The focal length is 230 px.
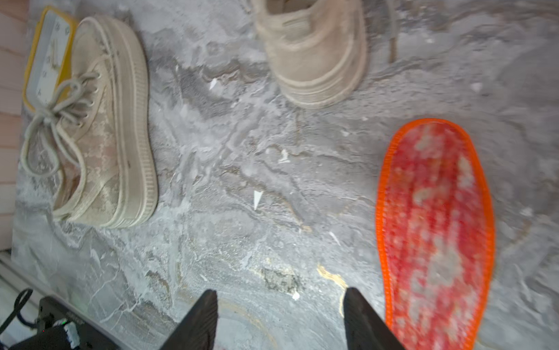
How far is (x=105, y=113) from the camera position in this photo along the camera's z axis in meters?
0.262

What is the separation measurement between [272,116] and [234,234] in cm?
12.4

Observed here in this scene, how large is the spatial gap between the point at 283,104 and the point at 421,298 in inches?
7.50

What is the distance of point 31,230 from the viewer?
1.446 feet

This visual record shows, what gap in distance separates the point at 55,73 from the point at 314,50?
0.400 m

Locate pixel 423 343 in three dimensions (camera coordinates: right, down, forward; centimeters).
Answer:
(10.7, 11.7, 17.2)

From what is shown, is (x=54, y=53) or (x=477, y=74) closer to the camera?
(x=477, y=74)

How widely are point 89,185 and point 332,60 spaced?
0.858ft

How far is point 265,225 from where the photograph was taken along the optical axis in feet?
0.773

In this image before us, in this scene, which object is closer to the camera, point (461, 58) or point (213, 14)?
point (461, 58)

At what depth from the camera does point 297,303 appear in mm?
221

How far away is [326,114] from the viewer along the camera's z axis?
210mm

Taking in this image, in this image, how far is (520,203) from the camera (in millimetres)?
157

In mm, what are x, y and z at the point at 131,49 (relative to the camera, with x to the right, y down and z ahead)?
(-187, -147, 290)

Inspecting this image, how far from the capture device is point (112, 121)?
0.265 meters

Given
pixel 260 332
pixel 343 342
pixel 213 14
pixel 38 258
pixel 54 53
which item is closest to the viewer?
pixel 343 342

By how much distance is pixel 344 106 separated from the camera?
0.203 metres

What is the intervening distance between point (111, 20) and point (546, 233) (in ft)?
1.528

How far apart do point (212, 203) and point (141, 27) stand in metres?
0.250

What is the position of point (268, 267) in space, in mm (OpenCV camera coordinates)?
(-12, 87, 234)

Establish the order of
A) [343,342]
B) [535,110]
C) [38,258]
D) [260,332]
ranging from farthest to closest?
1. [38,258]
2. [260,332]
3. [343,342]
4. [535,110]

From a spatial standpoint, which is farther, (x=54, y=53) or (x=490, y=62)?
(x=54, y=53)

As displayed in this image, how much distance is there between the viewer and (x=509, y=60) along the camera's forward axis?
0.157 meters
